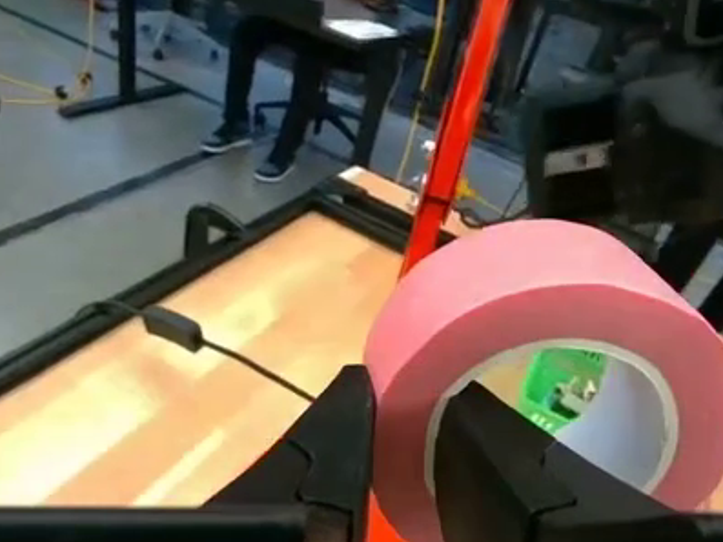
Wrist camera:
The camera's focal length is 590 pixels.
### camera to the surface at (213, 177) distance pls
Measure in feet.
8.9

### Does the pink tape roll at (545, 368) fall at a range of less than 1 ft from the camera? Yes or no?
No.

### Of the surface at (401, 113) and the surface at (399, 195), which sits deeper in the scene?
surface at (401, 113)

### Estimate the distance from the camera to the surface at (175, 213). Measure in feet.
7.8

### Using depth, how far is the surface at (399, 195) from the pink tape roll at (545, 368) (feet)?
1.3

